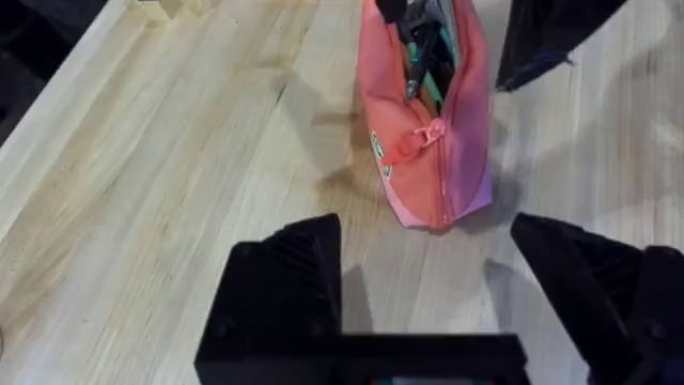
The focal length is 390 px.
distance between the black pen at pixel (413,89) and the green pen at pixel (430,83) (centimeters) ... 6.3
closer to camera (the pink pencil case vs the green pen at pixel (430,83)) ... pink pencil case
